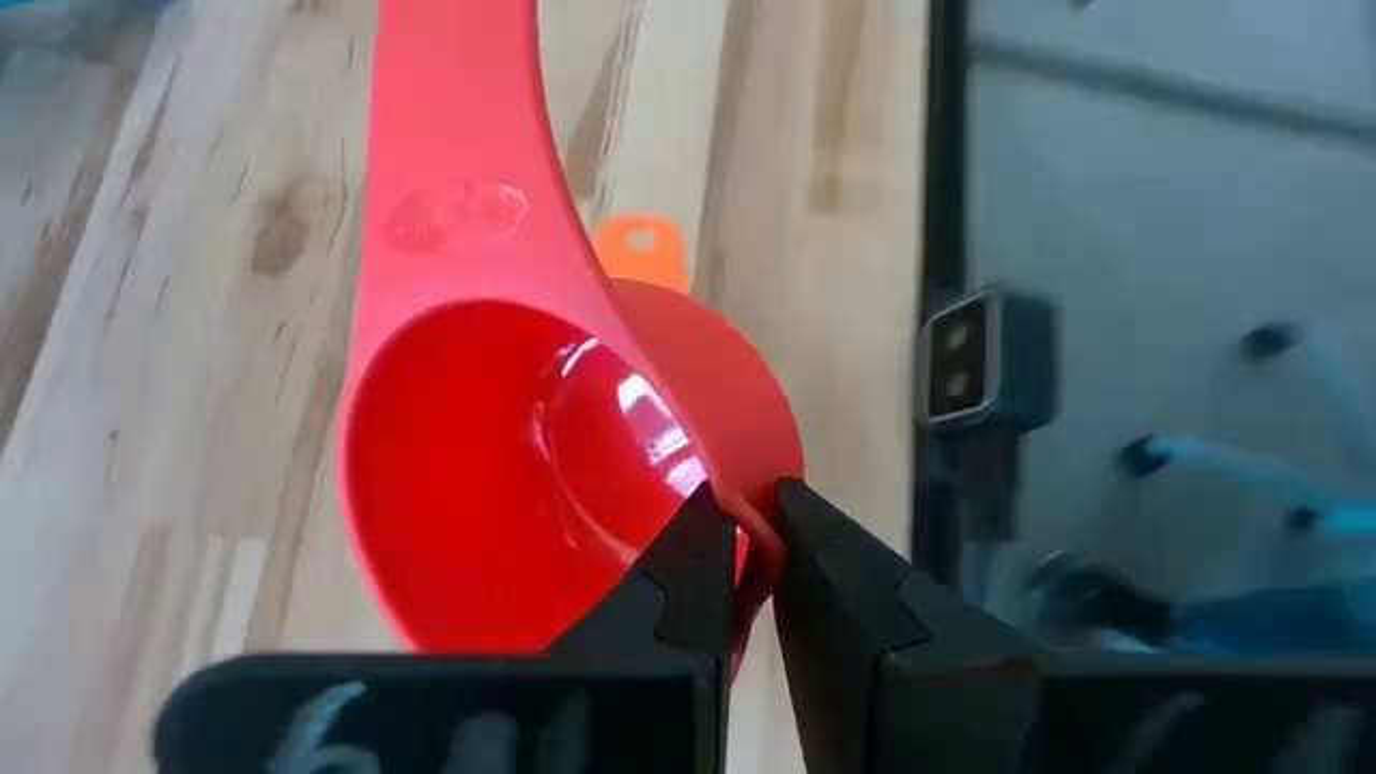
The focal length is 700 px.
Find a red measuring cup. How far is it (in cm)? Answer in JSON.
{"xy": [562, 396], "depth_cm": 14.2}
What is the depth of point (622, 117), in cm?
29.1
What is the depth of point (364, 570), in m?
0.126
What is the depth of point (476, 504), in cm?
13.9
